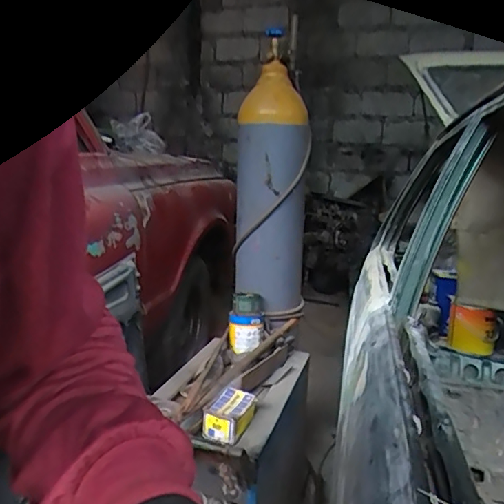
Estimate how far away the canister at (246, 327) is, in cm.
152.9
